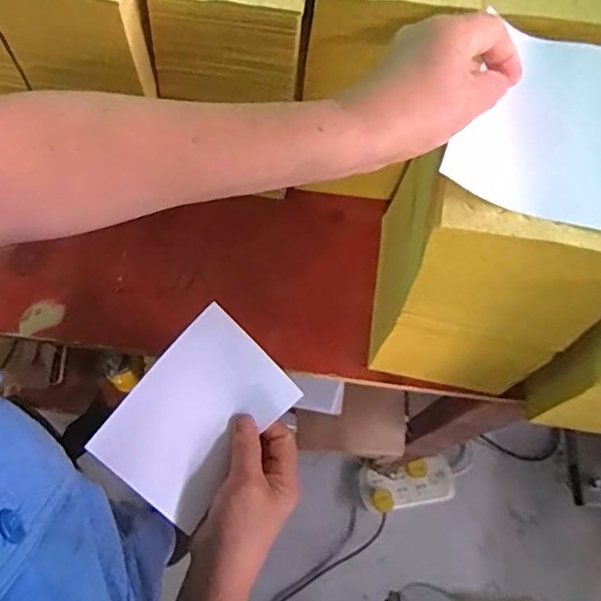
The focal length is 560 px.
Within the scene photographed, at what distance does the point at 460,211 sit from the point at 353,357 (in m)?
0.22

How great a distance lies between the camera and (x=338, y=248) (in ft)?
1.83

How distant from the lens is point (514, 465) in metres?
1.46

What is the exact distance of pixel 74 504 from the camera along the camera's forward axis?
30.3 cm

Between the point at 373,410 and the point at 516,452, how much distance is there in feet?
2.19

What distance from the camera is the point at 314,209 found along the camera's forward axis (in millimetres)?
577

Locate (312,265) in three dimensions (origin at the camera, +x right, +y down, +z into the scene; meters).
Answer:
(0.011, -0.035, 0.550)

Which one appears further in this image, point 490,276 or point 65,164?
point 490,276

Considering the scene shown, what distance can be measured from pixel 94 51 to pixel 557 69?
34.3 centimetres

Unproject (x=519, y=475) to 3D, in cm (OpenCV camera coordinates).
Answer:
(51.7, 41.1, 144.0)

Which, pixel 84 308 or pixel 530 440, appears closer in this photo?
pixel 84 308

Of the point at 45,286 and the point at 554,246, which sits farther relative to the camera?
the point at 45,286

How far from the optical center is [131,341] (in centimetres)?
52.2

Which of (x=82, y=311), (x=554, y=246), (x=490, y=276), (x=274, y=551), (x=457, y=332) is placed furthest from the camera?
(x=274, y=551)

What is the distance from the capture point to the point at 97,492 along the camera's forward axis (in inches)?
13.90

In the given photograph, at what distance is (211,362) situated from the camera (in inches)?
18.38

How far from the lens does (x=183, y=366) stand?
458mm

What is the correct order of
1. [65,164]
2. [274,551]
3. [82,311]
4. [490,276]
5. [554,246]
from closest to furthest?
[65,164] < [554,246] < [490,276] < [82,311] < [274,551]

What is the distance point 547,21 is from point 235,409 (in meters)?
0.38

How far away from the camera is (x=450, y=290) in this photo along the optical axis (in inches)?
15.23

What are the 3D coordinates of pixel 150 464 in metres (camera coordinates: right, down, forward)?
(-0.119, 0.129, 0.445)

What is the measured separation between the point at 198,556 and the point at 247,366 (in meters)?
0.15

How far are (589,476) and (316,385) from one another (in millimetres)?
661
